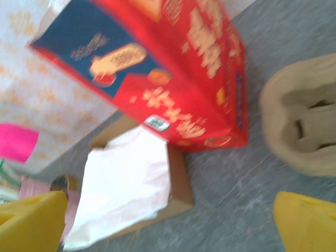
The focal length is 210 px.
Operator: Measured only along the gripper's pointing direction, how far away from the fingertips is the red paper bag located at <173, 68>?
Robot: About 0.114 m.
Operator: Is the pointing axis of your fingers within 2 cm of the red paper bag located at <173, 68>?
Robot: No
